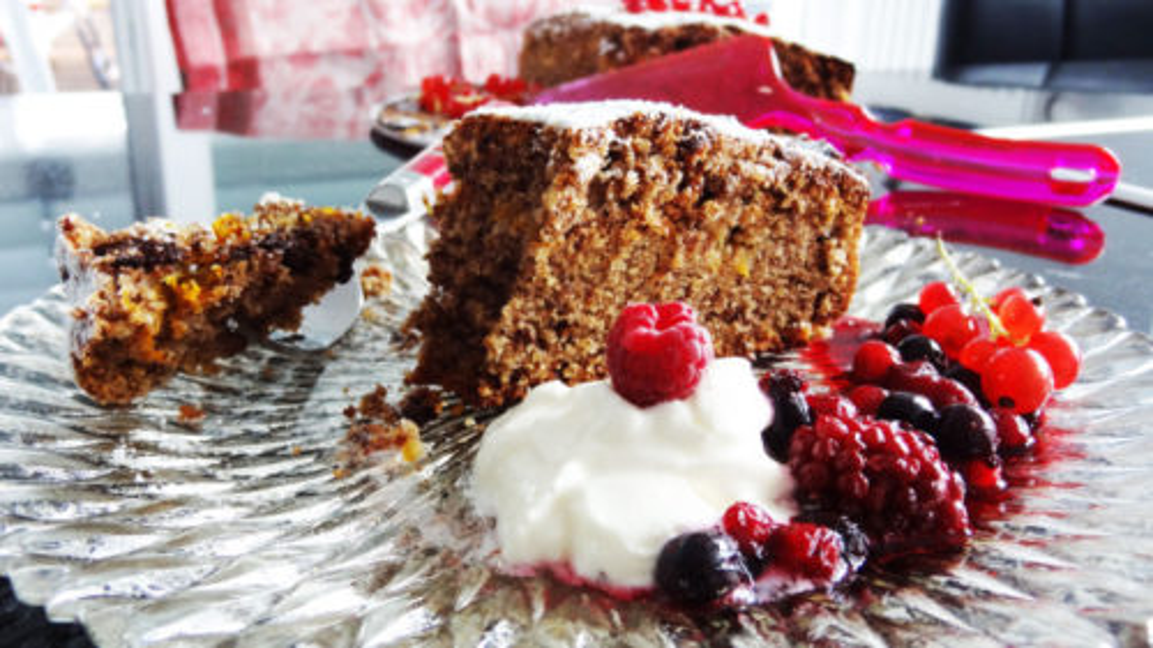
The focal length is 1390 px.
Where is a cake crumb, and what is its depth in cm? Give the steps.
Location: (379, 432)
Endpoints: (344, 436), (418, 427)
Span in the image = √((418 - 344)² + (436 - 427)²) = 75 px
Actual span ≈ 1.5 cm
Distance from the camera = focal length · actual span / span in the image = 1390 · 1.5 / 75 = 27.8 cm
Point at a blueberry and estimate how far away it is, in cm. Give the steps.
Location: (699, 568)
Endpoints: (658, 573), (743, 561)
Span in the image = √((743 - 658)² + (573 - 561)²) = 86 px
Actual span ≈ 1.4 cm
Distance from the camera = focal length · actual span / span in the image = 1390 · 1.4 / 86 = 22.6 cm
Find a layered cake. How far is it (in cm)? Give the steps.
Location: (626, 240)
Endpoints: (432, 268), (865, 204)
Span in the image = √((865 - 432)² + (268 - 204)²) = 438 px
Actual span ≈ 9.4 cm
Distance from the camera = focal length · actual span / span in the image = 1390 · 9.4 / 438 = 29.8 cm
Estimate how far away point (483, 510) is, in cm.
24.9
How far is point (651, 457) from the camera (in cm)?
24.4
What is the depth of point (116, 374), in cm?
27.2
